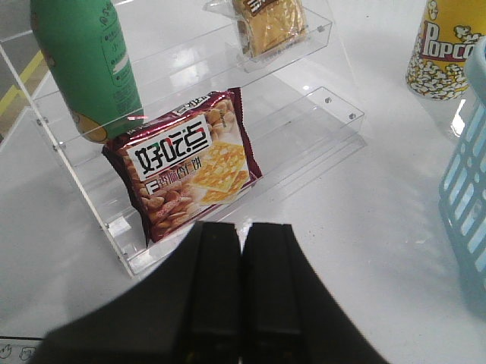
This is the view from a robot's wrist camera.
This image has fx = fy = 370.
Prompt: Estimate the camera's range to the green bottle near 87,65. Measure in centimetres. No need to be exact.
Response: approximately 30 cm

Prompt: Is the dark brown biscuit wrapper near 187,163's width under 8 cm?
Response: no

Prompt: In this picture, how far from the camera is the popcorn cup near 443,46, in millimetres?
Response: approximately 494 mm

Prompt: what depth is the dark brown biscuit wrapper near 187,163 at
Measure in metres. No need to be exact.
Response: approximately 0.36 m

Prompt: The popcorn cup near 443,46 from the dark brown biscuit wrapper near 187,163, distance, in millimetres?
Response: approximately 378 mm

